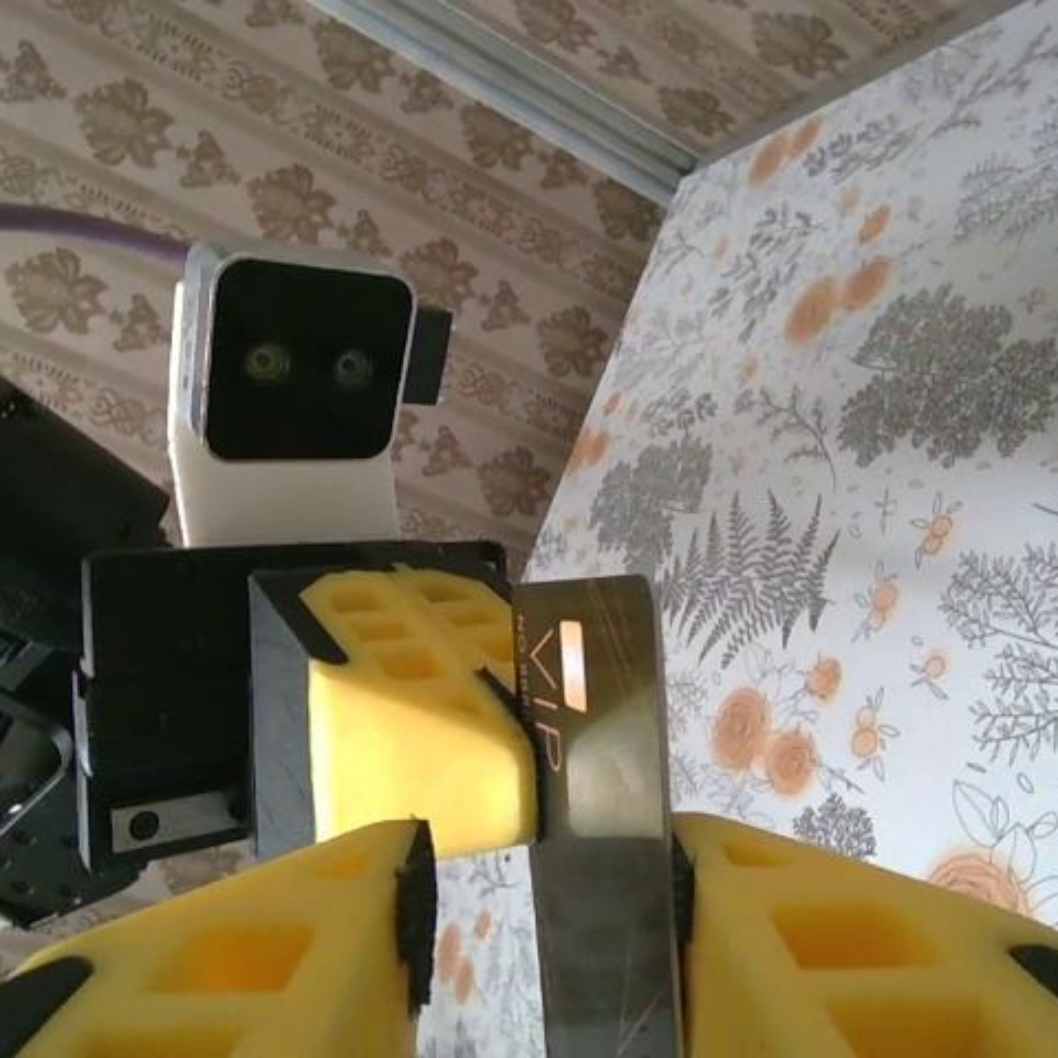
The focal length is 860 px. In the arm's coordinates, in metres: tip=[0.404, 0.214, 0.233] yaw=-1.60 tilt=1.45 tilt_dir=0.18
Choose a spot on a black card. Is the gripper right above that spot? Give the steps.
Black card: pixel (587, 633)
Spot straight below the gripper: (571, 864)
Error right in the image ≈ 0.019 m
Error up in the image ≈ 0.017 m
Image right, in the arm's axes = (cos(yaw), sin(yaw)) = (cos(-1.60), sin(-1.60)) = (-0.029, -1.000)
Image up, in the arm's axes = (-sin(yaw), cos(yaw)) = (1.000, -0.029)
Move = error right * image right + error up * image up = 0.019 * (-0.029, -1.000) + 0.017 * (1.000, -0.029) = (0.016, -0.019) m
Target = tip + move = (0.404, 0.214) + (0.016, -0.019) = (0.420, 0.195) m
Distance to move = sqrt(0.016^2 + (-0.019)^2) = 0.025 m
Lined up (within 0.02 m)? 0.025 >= 0.02, so no
